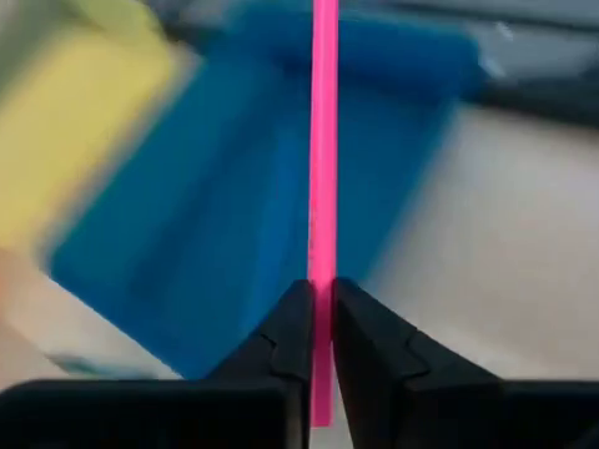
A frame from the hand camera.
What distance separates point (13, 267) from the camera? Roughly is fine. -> ~13 in
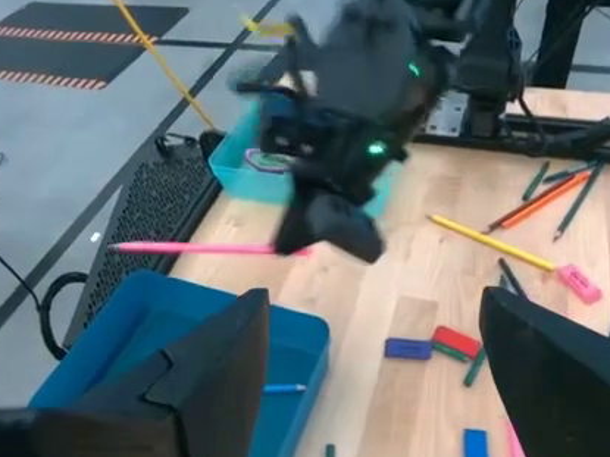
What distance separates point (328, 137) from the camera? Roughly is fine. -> ~14 in
